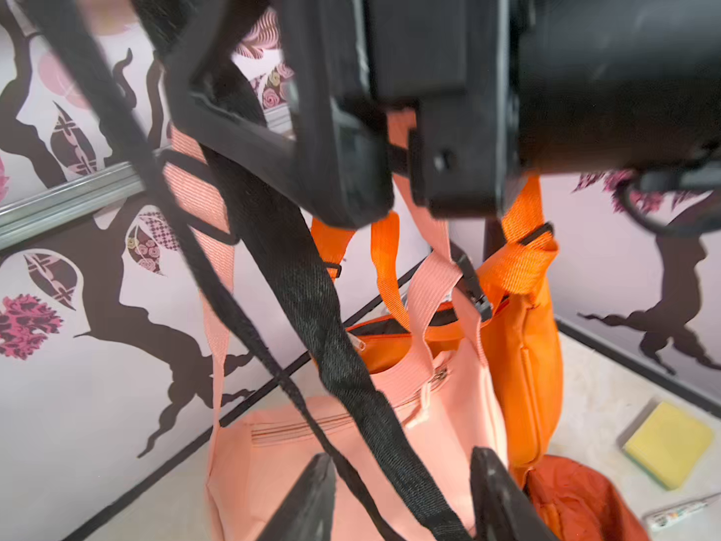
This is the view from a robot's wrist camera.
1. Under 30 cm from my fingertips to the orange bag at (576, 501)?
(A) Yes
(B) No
(B) No
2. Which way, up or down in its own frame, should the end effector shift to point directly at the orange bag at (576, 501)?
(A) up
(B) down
(B) down
